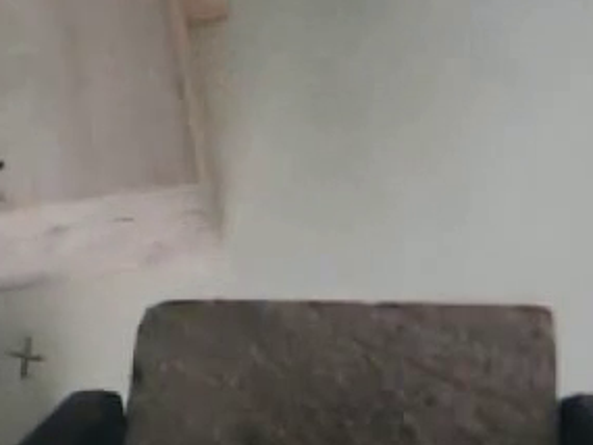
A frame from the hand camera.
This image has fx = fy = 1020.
Q: Depth to the point at 298,3, please.
A: Its depth is about 10.3 inches.
Q: Roughly how much farther back than the point at 65,88 is the point at 119,252?
A: I'd say 1.5 inches.
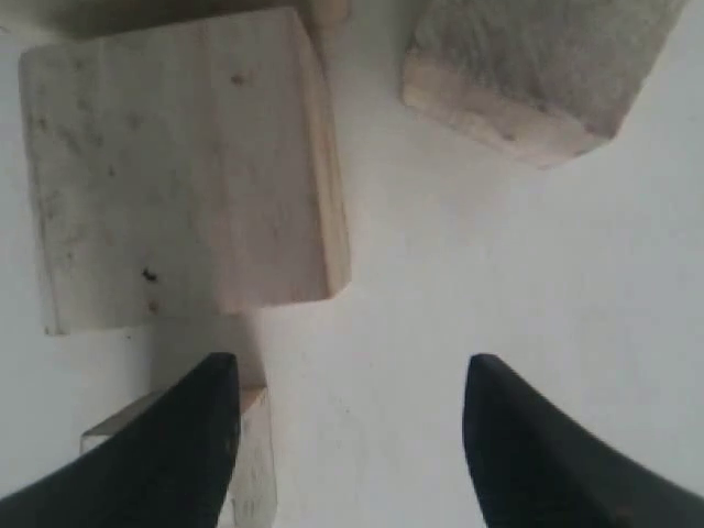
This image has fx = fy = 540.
Q: Depth to the second-largest cube at 177,165, please.
A: Its depth is about 4.3 inches.
Q: Roughly how much farther back than the point at 498,72 is the smallest cube at 254,463?
A: I'd say 1.2 inches.
